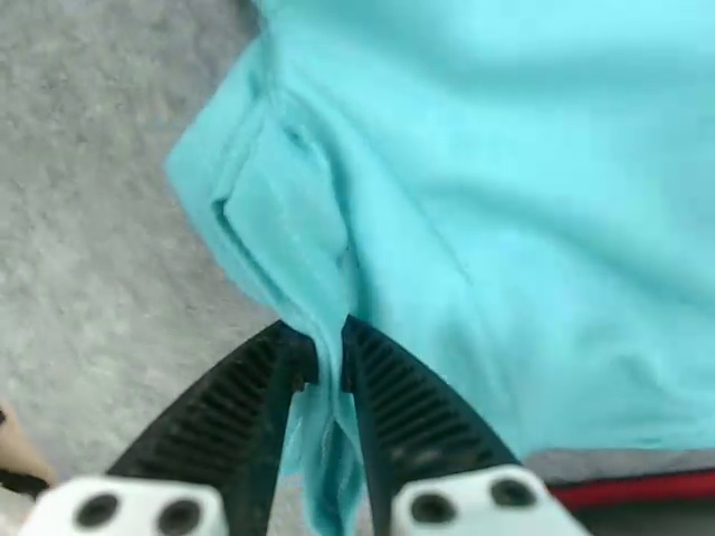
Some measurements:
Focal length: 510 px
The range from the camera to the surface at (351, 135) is 4.9 in.
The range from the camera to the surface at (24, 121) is 5.5 in.
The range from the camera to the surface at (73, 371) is 7.4 in.
